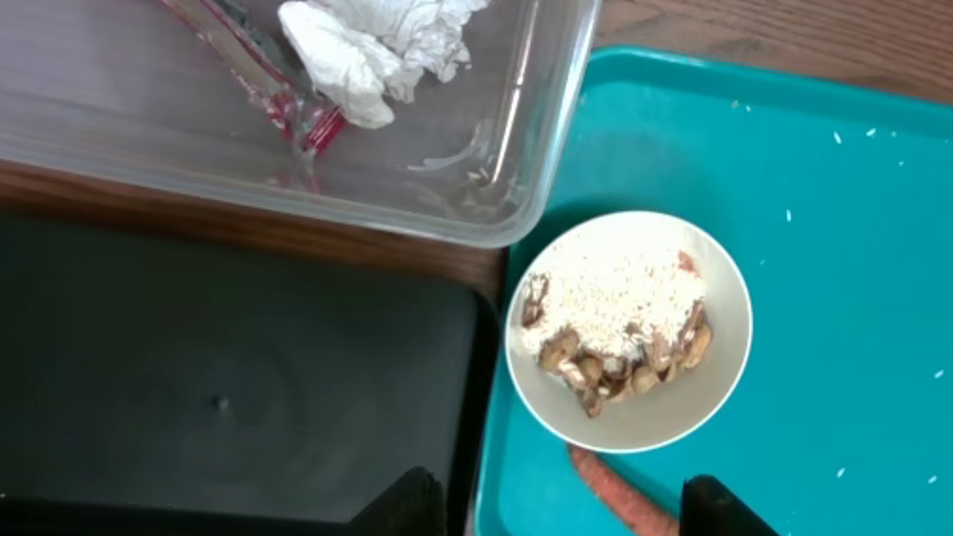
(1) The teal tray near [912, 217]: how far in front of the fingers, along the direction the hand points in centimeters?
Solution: 26.0
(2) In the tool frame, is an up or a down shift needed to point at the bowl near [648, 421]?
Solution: down
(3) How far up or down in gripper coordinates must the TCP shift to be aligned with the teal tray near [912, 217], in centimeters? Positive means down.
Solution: +4.8
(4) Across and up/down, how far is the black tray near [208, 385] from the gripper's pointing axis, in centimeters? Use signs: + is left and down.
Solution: [+18.1, +11.1]
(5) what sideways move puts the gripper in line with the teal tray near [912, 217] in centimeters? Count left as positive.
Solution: -19.9
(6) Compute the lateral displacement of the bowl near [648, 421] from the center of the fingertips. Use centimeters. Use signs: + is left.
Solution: -4.3
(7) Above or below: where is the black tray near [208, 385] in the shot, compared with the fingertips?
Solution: above
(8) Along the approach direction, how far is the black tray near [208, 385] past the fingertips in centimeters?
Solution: 18.4
